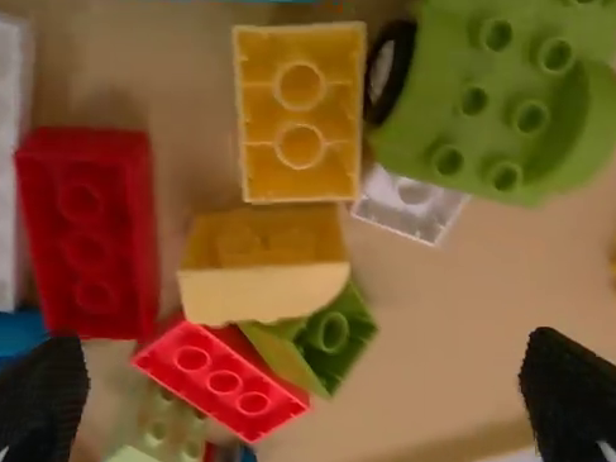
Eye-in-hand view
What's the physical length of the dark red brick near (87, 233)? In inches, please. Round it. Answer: About 3in
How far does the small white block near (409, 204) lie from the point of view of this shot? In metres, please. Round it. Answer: About 0.16m
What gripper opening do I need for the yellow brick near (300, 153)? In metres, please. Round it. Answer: About 0.03m
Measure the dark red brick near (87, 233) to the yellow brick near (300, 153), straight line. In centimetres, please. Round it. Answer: About 7cm
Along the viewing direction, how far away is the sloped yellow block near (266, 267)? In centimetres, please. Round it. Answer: About 14cm
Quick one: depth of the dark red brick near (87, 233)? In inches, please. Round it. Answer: About 6in
